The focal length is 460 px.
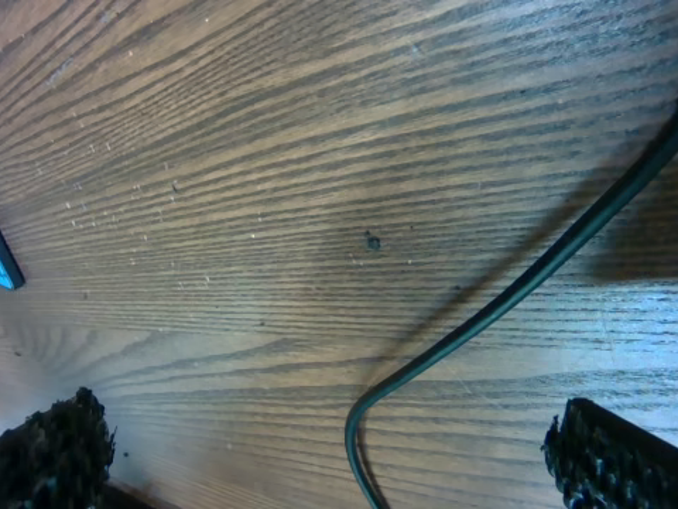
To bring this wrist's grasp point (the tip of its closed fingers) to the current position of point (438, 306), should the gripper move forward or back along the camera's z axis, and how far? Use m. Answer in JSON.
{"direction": "forward", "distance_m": 0.046}

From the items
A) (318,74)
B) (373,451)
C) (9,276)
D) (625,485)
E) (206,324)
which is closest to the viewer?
(625,485)

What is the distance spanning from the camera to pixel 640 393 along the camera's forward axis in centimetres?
11.9

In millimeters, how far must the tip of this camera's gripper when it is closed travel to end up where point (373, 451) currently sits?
112

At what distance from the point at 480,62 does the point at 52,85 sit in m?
0.183

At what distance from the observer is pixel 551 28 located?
0.092 metres

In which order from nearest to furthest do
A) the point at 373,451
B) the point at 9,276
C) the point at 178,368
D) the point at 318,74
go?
the point at 318,74, the point at 373,451, the point at 178,368, the point at 9,276

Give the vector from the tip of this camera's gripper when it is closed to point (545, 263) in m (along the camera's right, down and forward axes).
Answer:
(0.049, -0.032, 0.013)

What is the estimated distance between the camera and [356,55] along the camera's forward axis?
11.7 centimetres

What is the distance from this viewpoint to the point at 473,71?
0.104m

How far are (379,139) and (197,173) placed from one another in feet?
0.260

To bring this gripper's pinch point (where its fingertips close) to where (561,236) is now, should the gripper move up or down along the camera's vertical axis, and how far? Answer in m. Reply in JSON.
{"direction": "up", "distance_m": 0.039}

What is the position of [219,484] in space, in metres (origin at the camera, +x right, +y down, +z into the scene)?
(-0.081, 0.155, 0.309)

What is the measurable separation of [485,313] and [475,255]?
16 mm

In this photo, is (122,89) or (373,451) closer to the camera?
(122,89)

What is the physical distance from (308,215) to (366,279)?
1.12 inches

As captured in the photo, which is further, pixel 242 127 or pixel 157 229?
pixel 157 229

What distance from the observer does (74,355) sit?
34.4cm

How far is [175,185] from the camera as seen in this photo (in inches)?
7.15

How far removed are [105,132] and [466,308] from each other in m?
0.161

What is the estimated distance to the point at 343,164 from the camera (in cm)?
13.5

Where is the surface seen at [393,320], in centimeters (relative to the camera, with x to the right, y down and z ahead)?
(1.8, 2.2, 15.3)

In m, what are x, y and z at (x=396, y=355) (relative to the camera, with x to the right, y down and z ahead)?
(0.020, 0.035, 0.160)

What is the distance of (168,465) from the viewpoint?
347 millimetres

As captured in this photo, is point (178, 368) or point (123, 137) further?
point (178, 368)

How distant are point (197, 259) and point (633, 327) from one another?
160 millimetres

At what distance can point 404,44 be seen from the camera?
109 mm
